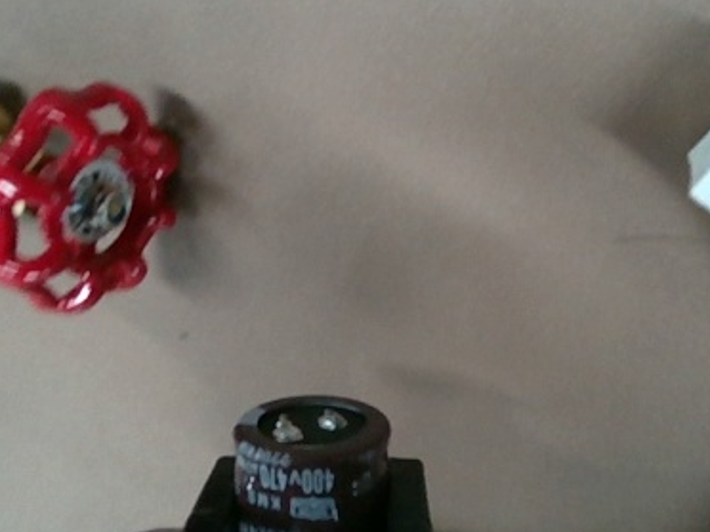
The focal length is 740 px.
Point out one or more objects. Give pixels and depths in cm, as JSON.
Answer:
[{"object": "capacitor", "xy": [302, 527], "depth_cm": 12.8}]

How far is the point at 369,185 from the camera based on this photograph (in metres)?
0.168

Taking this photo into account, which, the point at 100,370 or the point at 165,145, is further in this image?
the point at 100,370

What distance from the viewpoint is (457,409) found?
0.182m

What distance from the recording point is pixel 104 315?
0.209 meters

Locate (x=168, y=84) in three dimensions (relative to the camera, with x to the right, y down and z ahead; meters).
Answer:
(-0.044, -0.043, 0.176)

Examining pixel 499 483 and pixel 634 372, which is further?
pixel 499 483

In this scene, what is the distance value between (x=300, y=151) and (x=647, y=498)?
0.378ft

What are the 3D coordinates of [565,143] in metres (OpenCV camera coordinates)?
(0.043, -0.025, 0.151)

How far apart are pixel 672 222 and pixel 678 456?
0.056m

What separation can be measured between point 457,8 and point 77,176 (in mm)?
85

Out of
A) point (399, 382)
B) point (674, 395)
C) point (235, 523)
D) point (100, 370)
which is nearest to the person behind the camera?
point (235, 523)

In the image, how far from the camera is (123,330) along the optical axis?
0.209 m

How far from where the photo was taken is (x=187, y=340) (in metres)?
0.202

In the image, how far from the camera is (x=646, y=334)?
160 mm

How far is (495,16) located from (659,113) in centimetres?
3.8

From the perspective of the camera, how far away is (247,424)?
13.9 centimetres

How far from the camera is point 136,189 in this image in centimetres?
16.9
